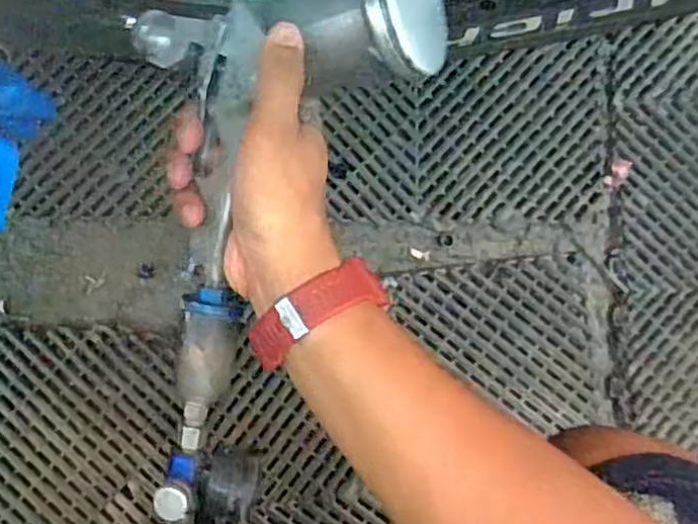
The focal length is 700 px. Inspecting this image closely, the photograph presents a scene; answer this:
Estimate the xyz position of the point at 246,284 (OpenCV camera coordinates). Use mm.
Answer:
(-57, 12, 384)

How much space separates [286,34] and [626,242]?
546 mm

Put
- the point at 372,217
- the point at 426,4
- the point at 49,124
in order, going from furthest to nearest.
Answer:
the point at 372,217, the point at 49,124, the point at 426,4

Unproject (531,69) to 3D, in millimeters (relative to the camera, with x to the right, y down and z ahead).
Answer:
(189, -205, 760)

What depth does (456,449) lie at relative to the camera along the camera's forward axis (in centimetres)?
33.3

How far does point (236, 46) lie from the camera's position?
0.40 meters

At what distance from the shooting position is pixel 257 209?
354mm

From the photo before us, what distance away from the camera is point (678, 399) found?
80.5cm

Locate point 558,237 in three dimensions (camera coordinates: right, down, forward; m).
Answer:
(0.218, -0.029, 0.781)

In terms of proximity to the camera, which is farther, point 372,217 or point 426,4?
point 372,217

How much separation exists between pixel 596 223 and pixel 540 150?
99mm

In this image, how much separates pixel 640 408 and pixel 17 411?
63.1 centimetres

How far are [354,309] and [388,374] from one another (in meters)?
0.04

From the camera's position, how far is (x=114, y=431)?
65.0 cm

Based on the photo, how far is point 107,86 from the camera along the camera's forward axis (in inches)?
25.30

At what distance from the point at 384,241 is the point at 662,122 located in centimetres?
32.7

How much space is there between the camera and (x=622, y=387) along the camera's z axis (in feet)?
2.59

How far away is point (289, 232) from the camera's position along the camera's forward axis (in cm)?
35.9

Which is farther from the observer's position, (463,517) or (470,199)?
(470,199)

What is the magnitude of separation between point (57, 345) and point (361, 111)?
38.0 centimetres

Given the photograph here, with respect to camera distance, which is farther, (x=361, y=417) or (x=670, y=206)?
(x=670, y=206)

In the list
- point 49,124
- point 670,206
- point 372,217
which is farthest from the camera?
point 670,206

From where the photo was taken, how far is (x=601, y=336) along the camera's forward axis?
786 millimetres
